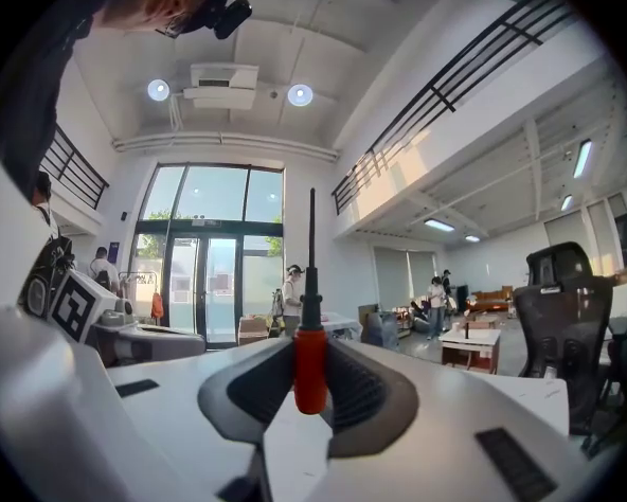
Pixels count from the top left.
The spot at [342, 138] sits 391 cm from the camera.
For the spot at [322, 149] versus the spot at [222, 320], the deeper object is the spot at [322, 149].
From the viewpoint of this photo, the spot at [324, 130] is 453 cm away.
